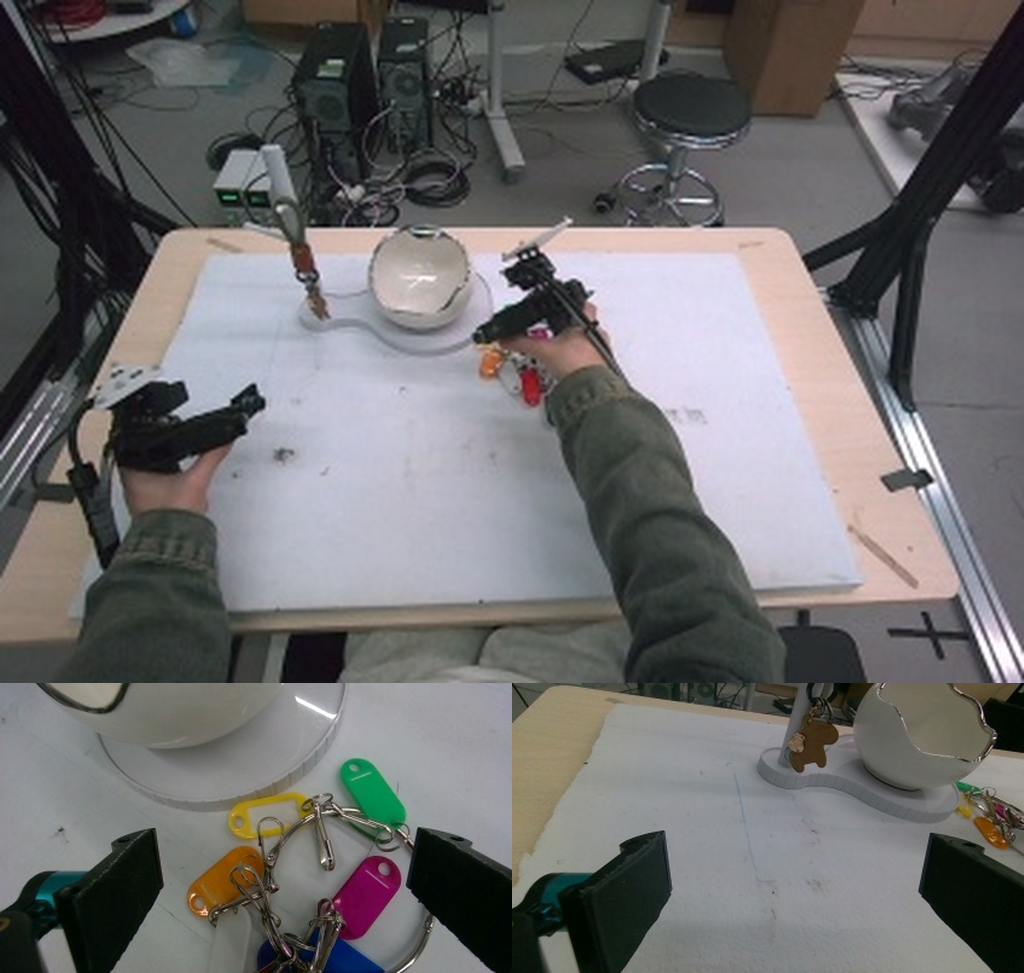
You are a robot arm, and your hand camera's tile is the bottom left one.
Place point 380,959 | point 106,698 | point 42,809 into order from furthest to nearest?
point 42,809 > point 380,959 > point 106,698

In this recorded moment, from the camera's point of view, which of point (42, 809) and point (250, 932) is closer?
point (250, 932)

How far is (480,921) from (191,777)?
138 millimetres

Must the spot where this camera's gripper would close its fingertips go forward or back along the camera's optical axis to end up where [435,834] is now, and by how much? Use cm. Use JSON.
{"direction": "back", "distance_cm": 3.0}

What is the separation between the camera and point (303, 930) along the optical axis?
135 mm

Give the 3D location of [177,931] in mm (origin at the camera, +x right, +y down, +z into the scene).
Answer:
(-42, 56, 142)

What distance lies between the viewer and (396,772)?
0.152 m

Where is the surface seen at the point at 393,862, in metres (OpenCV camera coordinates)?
(0.072, 0.018, 0.137)

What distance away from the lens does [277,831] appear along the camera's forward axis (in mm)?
149

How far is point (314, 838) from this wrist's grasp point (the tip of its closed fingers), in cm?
4.2

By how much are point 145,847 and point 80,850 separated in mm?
108

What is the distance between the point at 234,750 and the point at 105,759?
0.311ft

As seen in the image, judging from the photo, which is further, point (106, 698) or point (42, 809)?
point (42, 809)

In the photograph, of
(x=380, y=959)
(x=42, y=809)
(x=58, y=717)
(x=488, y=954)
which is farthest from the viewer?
(x=58, y=717)

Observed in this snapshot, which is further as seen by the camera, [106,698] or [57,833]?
[57,833]

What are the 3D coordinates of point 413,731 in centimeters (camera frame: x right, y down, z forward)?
(9.5, -5.8, 15.7)

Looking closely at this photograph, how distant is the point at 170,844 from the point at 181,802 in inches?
1.03

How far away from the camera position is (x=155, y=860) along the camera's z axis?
0.294 ft

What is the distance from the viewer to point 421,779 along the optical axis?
0.149m

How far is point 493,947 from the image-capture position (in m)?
0.063

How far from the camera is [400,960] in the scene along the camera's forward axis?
126mm

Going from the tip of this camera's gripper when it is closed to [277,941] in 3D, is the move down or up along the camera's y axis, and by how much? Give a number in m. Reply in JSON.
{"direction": "down", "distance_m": 0.049}

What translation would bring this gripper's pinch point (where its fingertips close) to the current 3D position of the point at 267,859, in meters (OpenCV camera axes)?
(-0.003, 0.010, 0.030)

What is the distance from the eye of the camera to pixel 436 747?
6.01 inches

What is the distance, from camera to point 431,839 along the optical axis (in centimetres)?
8.3

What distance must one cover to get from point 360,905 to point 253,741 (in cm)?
10.6

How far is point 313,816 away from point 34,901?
0.121 metres
